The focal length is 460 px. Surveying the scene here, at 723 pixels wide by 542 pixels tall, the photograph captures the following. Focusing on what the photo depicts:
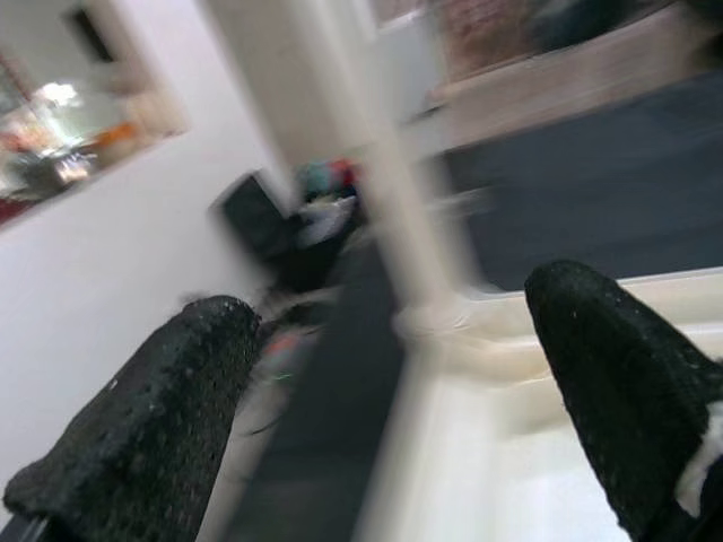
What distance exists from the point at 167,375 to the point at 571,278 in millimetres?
73

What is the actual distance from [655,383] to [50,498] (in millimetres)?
77

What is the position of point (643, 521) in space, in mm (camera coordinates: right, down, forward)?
(39, 36, 65)

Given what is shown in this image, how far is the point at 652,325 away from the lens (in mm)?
70

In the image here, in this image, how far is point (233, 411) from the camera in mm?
88

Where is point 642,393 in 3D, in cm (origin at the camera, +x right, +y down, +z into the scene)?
(3.9, 1.8, 6.4)

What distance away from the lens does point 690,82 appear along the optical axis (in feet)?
2.494

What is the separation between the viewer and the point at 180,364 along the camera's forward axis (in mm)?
71

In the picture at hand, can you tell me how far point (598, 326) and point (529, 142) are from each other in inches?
30.91

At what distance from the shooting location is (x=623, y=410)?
6.8cm

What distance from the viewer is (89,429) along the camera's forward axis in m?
0.058

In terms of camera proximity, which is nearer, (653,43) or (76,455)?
(76,455)

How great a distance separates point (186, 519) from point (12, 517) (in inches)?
0.92

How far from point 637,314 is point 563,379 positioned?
0.021 metres

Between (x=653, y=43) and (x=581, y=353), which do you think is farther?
(x=653, y=43)

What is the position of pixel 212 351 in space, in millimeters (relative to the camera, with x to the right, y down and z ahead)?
(-27, 14, 80)

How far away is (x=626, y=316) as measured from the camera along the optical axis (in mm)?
72

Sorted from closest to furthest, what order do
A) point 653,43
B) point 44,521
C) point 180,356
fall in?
point 44,521 < point 180,356 < point 653,43

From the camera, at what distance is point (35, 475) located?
0.054 meters

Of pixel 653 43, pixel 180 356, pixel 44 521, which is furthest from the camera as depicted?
pixel 653 43

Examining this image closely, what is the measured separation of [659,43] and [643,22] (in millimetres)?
52

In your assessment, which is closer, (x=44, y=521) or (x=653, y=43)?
(x=44, y=521)

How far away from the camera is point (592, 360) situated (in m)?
0.076
